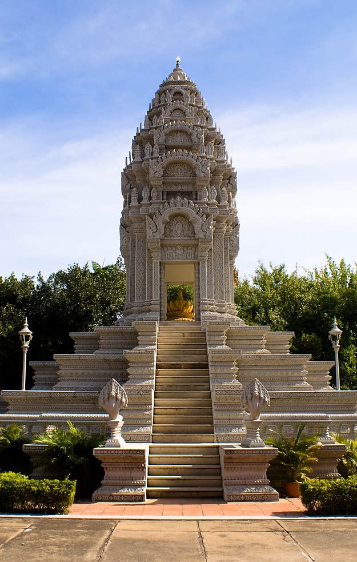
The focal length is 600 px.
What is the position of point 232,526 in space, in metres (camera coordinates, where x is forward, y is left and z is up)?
(9.96, -0.89, -4.07)

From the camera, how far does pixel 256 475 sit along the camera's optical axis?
1258 cm

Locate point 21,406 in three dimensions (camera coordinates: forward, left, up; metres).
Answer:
(15.98, 4.23, -3.37)

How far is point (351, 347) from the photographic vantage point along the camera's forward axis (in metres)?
30.4

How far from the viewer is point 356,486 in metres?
10.8

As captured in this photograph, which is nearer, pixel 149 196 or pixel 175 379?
pixel 175 379

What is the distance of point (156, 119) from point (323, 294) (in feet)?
49.9

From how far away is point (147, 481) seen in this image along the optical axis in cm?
1265

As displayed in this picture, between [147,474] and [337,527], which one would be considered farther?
[147,474]

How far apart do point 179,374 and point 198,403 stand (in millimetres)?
1688

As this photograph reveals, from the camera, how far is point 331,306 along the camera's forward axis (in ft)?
107

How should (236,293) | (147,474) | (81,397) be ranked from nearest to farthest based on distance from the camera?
1. (147,474)
2. (81,397)
3. (236,293)

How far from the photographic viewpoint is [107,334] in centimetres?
1960

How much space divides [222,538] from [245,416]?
6.12 m

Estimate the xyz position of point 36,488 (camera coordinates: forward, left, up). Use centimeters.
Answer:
(1067, 256, -373)

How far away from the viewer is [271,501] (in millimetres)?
12435

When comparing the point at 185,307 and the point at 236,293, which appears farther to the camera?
the point at 236,293

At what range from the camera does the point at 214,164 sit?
22.4 metres

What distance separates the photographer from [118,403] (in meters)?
12.9

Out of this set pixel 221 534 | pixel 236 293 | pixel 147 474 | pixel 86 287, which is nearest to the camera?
pixel 221 534

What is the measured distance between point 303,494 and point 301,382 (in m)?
6.87

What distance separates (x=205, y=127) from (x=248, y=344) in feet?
29.5

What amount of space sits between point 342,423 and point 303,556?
25.4ft
